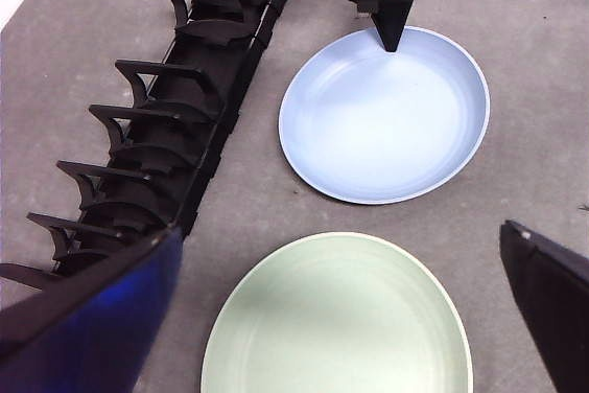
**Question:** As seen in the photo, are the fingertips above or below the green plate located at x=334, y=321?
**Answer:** Above.

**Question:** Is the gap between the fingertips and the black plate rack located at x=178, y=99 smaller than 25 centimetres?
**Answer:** No.

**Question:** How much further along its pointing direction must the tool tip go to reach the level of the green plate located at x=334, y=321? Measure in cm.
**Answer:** Around 19.1 centimetres.

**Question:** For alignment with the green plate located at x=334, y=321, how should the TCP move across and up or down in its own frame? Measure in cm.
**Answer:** Left 0.6 centimetres / down 19.5 centimetres.

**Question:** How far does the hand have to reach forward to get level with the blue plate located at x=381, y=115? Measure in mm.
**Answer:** Around 331 millimetres.

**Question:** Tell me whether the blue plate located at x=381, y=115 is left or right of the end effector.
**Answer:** Right.

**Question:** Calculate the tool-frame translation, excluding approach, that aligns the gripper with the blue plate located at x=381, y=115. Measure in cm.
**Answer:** Right 3.9 centimetres / down 6.6 centimetres.

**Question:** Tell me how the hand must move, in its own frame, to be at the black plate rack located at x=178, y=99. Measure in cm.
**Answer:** Left 17.7 centimetres / down 6.4 centimetres / forward 38.2 centimetres.

